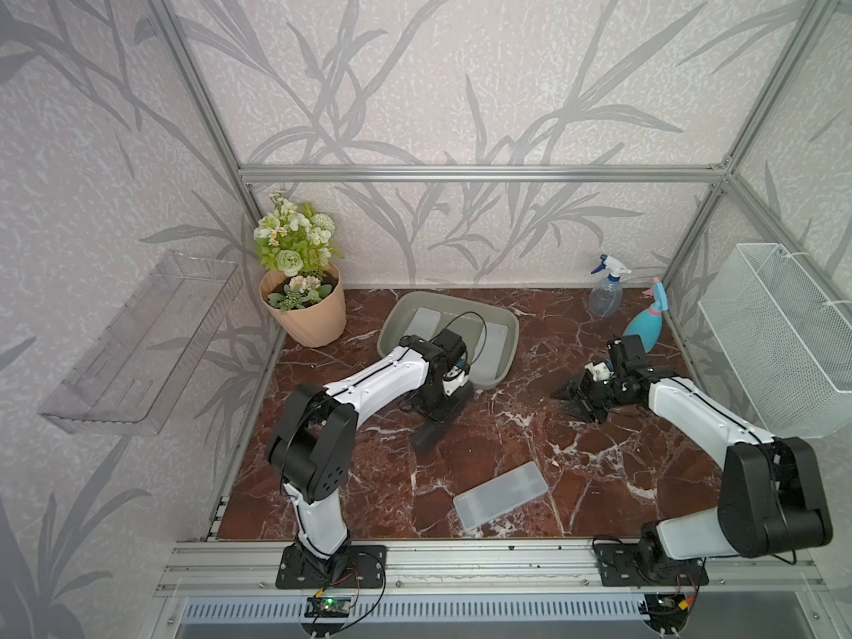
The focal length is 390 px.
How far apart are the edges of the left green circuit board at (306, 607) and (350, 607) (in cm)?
8.1
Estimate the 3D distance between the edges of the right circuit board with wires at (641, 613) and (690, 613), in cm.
8.6
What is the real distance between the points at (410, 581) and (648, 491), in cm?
52.7
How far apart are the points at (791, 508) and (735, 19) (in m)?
0.86
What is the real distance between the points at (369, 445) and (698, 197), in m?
1.05
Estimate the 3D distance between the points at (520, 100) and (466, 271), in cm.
51.5
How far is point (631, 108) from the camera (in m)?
0.87
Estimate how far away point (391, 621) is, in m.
0.70
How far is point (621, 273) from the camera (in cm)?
106.2
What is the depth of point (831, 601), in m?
0.72
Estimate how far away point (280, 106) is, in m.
0.86
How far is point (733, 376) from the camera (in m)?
0.80
